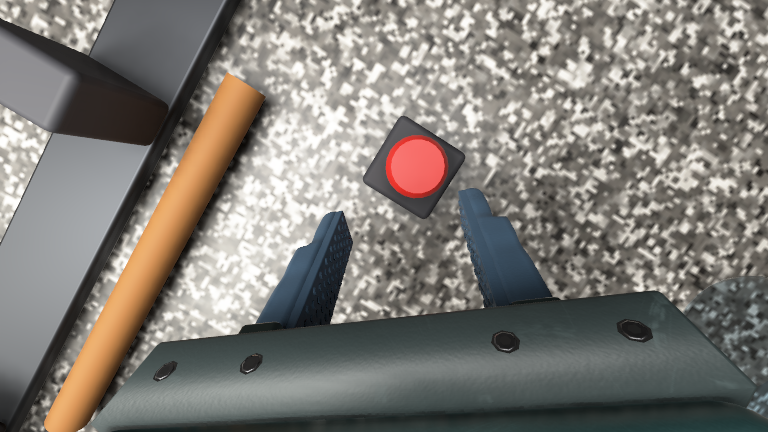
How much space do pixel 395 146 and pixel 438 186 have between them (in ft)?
0.110

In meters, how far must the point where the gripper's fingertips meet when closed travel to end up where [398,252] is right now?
0.063

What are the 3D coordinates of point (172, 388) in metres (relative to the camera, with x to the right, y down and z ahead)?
(-0.043, 0.035, 0.062)

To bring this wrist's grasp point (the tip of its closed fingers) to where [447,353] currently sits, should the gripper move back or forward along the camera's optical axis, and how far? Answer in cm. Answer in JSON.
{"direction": "back", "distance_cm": 9.7}

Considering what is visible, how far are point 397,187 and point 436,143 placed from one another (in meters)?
0.033

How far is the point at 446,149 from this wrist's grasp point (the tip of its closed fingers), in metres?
0.066

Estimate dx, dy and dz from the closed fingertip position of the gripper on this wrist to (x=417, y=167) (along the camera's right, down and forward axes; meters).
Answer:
(0.010, -0.028, 0.020)

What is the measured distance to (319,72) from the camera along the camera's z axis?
0.197 metres

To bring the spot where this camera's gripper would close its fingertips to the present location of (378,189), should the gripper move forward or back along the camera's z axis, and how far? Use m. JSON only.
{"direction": "forward", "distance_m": 0.044}

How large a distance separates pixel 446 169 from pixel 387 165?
0.034 metres

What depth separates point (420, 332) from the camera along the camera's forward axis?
6.1 cm

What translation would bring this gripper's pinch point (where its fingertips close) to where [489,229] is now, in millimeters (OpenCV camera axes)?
(28, 4, -45)

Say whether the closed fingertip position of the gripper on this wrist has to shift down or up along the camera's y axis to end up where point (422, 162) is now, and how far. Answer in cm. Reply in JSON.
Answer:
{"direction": "up", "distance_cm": 3.1}

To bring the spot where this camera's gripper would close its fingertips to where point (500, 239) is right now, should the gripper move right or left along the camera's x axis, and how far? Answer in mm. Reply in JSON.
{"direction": "right", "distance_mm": 29}

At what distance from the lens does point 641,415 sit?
0.134ft

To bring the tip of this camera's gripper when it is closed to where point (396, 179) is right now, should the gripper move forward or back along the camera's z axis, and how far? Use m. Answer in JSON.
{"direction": "forward", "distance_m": 0.021}

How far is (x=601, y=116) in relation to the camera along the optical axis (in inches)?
7.84

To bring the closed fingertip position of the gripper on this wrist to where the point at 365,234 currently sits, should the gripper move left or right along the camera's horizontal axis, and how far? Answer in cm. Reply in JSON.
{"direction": "left", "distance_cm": 2.2}

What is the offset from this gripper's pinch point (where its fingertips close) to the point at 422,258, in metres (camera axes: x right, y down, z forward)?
(0.017, 0.028, 0.058)

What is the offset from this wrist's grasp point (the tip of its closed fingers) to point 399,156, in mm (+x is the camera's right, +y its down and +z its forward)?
(0, -34, 20)
